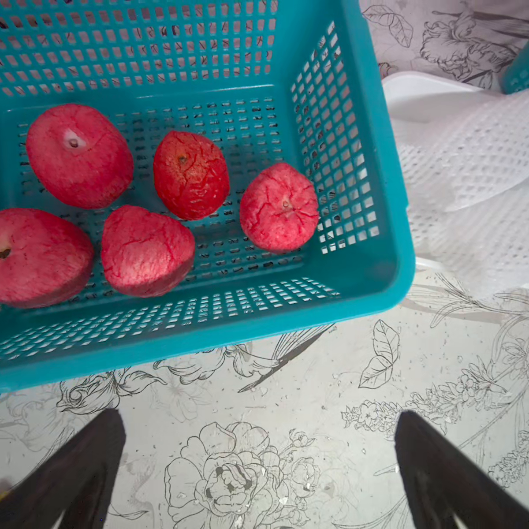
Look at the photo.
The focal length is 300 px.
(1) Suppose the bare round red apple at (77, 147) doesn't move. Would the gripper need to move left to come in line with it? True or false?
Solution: true
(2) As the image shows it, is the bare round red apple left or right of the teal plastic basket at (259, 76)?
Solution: left
